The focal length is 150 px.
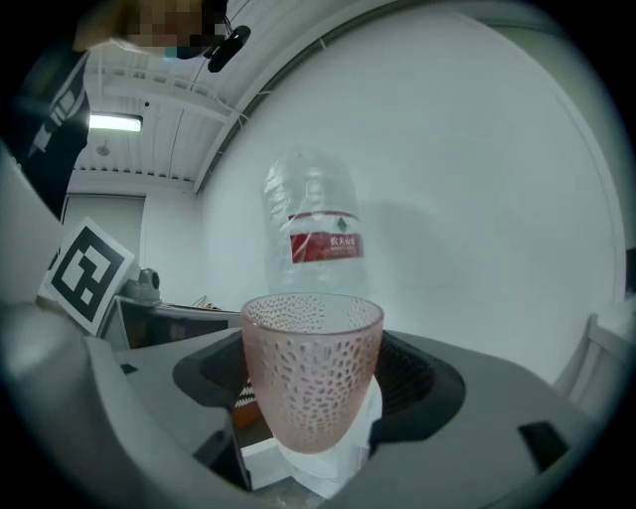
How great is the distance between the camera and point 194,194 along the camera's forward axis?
2.297 meters

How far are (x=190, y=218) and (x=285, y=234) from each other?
295.2 cm

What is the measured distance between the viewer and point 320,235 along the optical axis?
0.284 m

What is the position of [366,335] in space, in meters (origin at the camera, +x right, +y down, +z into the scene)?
(0.021, 0.035, 0.058)

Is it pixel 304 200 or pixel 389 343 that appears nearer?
pixel 389 343

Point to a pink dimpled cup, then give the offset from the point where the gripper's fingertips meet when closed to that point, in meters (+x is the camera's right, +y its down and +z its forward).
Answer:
(312,366), offset (0.005, -0.009, -0.056)

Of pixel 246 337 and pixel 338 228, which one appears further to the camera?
pixel 338 228

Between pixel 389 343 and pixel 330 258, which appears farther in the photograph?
pixel 330 258

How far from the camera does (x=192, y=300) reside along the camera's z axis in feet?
6.270

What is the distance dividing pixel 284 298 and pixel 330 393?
6.3 centimetres

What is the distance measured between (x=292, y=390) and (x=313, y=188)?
30.8 centimetres

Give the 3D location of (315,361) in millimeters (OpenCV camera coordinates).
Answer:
(0, 42, 51)

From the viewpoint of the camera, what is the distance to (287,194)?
0.983 ft

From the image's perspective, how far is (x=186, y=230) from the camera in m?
2.096

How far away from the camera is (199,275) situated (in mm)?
2065

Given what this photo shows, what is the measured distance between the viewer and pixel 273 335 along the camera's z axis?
0.052 m

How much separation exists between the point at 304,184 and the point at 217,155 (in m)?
2.161

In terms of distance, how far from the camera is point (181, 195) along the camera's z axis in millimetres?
2138
